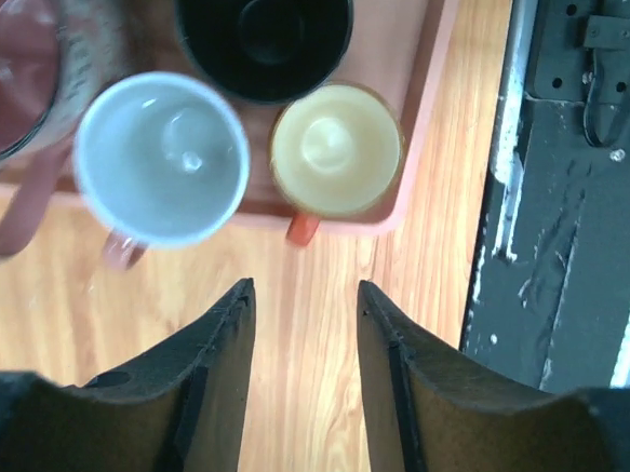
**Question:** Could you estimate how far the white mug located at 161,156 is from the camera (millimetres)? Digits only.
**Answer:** 256

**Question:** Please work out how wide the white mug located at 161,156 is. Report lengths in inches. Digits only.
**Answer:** 3

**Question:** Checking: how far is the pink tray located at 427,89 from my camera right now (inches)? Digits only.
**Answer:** 10

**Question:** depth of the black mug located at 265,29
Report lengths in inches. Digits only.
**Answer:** 10

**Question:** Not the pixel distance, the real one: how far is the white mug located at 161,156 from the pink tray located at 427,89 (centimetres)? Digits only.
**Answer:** 15

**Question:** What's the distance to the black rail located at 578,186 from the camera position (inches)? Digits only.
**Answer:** 12

